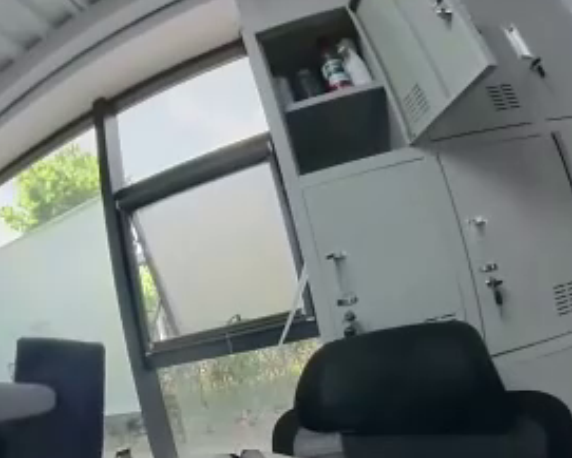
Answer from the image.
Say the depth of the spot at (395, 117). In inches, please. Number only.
30.1
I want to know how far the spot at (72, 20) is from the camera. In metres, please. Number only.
1.474
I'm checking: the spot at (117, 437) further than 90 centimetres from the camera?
Yes
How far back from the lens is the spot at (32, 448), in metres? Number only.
0.150
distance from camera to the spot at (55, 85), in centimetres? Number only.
152.7
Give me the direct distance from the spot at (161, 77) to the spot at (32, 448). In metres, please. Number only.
2.020
